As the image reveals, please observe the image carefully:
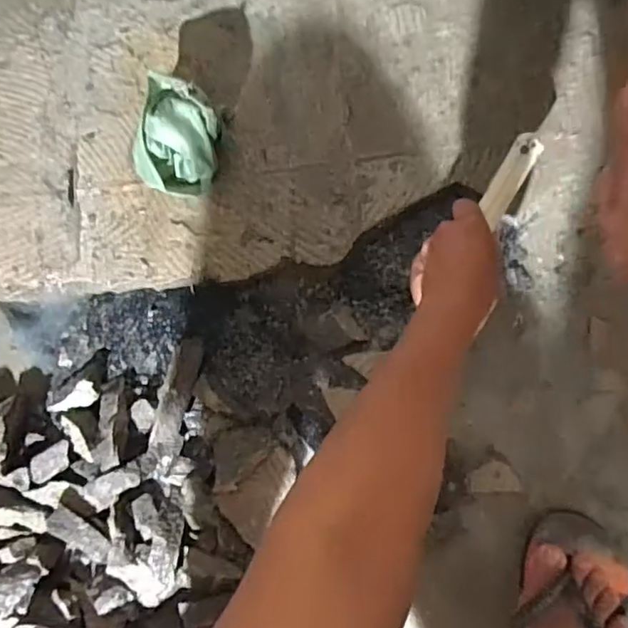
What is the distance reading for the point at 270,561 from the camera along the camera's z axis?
251 millimetres

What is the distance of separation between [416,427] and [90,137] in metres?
0.521

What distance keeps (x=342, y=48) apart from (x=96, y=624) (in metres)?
0.670

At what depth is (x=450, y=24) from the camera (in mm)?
590

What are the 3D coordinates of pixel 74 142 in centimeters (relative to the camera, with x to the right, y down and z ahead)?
(-27.4, -19.6, 64.5)

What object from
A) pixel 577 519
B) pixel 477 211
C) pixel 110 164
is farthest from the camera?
pixel 110 164

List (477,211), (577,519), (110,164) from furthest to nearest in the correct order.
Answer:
(110,164), (577,519), (477,211)

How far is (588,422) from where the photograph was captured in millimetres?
576

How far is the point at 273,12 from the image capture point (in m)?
0.620

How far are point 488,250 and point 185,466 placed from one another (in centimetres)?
39.1

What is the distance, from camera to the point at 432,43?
1.944 ft

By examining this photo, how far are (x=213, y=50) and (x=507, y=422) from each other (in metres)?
0.518

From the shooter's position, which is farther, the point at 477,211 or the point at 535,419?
the point at 535,419

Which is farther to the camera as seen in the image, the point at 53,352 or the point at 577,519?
the point at 53,352

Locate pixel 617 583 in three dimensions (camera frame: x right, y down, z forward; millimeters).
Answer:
(298, 264, 550)

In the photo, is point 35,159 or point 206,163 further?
point 35,159

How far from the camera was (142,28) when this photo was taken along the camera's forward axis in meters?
0.638

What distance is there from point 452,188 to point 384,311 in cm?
14.8

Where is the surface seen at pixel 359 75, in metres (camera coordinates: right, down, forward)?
(0.048, -0.256, 0.604)

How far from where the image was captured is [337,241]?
59.8 centimetres

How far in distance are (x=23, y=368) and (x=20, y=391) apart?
3.2 cm

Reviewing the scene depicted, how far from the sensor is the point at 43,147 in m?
0.650

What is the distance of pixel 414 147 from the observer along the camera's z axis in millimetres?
589
